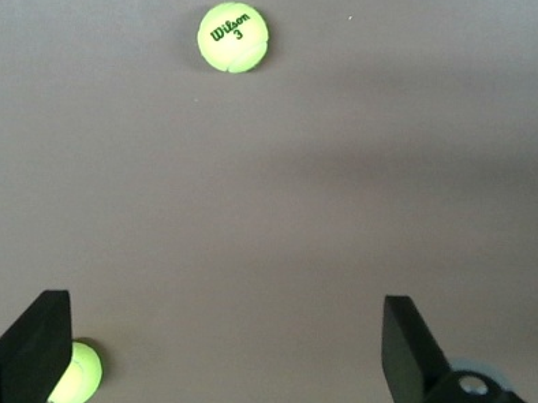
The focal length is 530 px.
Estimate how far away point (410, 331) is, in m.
0.129
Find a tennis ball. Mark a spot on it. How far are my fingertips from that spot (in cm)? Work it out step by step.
Where the fingertips would meet: at (227, 324), depth ≈ 16.4 cm
Tennis ball: at (234, 33), depth ≈ 49.7 cm
Forward = object depth − fingertip depth = 49.7 − 16.4 = 33.3 cm
Right of the fingertips ≈ -1.5 cm
Down from the fingertips ≈ -14.8 cm
Total distance = √(forward² + right² + down²) = √(33.3² + (-1.5)² + (-14.8)²) = 36.5 cm
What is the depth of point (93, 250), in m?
0.602
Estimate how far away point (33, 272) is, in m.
0.607
